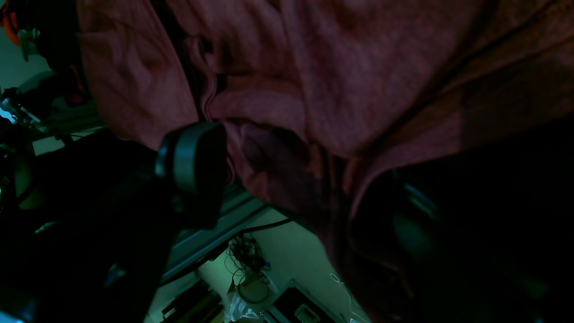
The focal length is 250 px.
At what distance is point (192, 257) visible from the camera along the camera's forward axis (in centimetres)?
30.9

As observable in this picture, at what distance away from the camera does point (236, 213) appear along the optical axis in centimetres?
34.8

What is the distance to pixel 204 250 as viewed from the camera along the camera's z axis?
1.050 ft

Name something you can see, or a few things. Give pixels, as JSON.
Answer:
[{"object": "cloth", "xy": [314, 90]}]
